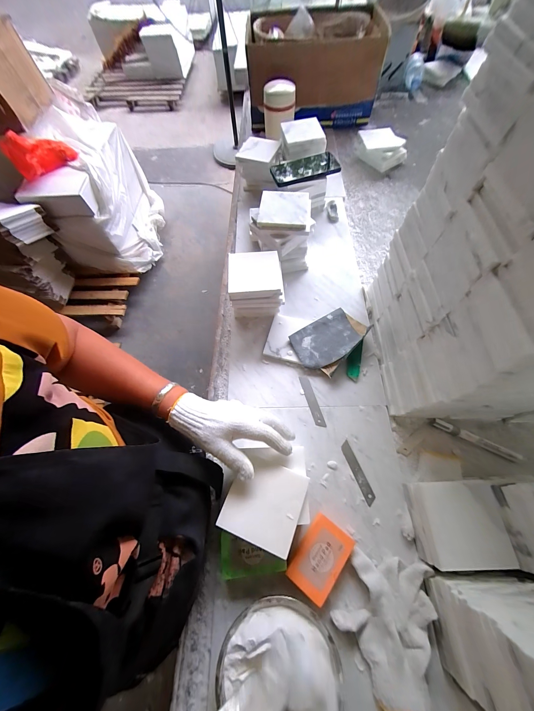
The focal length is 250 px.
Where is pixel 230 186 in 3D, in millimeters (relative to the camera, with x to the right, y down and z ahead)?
(-291, -1347, 2012)

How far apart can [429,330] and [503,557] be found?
1.009 feet

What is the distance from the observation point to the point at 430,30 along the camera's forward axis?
1.067m

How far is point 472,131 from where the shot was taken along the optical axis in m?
0.290

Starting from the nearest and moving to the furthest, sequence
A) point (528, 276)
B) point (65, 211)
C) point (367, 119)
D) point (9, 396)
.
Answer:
point (9, 396) → point (528, 276) → point (367, 119) → point (65, 211)

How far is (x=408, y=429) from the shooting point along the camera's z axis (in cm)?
47.3

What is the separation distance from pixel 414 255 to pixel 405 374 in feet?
0.640

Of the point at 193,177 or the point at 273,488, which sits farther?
the point at 193,177

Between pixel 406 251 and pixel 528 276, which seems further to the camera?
pixel 406 251

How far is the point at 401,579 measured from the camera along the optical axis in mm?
354

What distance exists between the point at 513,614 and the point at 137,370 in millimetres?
500

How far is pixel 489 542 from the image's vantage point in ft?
1.090

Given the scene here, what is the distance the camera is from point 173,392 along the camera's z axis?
1.168ft

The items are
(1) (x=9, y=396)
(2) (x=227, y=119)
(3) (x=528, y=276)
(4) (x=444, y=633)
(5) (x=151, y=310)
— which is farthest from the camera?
(2) (x=227, y=119)

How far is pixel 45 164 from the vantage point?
1216mm

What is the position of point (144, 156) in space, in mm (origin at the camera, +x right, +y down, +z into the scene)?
(-997, -1628, 2059)

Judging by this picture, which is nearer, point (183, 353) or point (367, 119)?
point (367, 119)

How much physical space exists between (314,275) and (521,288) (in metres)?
0.430

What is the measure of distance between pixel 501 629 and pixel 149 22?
3.140 m

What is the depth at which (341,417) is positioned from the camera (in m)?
0.474

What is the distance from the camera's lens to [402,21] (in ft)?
2.811

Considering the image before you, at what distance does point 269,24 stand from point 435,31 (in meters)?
0.831

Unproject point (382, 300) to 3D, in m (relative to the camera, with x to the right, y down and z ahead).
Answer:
(0.242, -0.115, 0.530)
